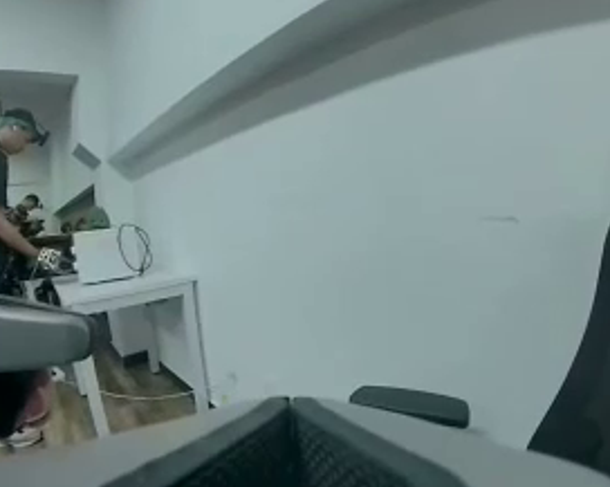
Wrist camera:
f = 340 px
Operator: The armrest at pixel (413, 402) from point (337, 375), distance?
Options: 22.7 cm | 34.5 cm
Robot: 34.5 cm
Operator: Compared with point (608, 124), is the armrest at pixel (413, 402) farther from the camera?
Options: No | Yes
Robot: Yes
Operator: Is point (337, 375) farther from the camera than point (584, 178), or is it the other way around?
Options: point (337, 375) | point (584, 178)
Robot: point (337, 375)
